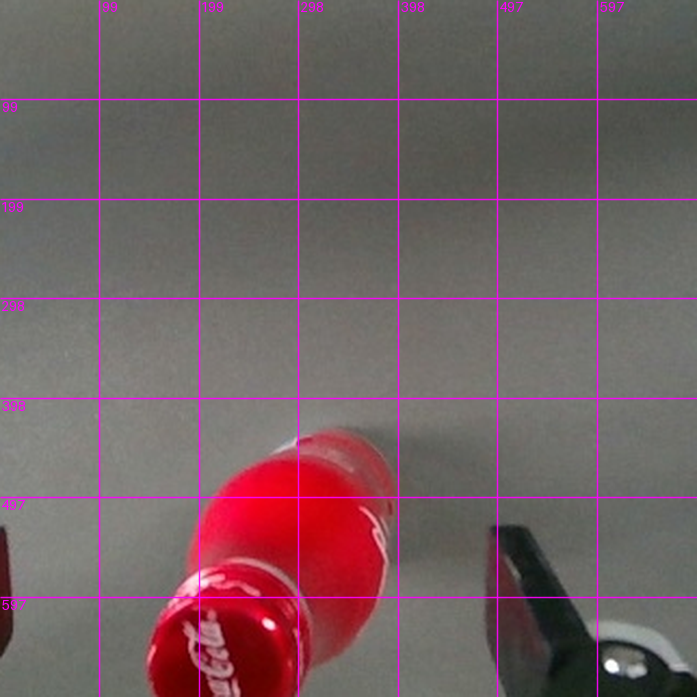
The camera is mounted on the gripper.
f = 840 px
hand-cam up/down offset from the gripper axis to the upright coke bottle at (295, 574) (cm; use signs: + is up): -1.5
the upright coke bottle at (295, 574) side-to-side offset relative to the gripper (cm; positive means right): +1.0
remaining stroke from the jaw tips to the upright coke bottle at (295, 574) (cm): 1.7
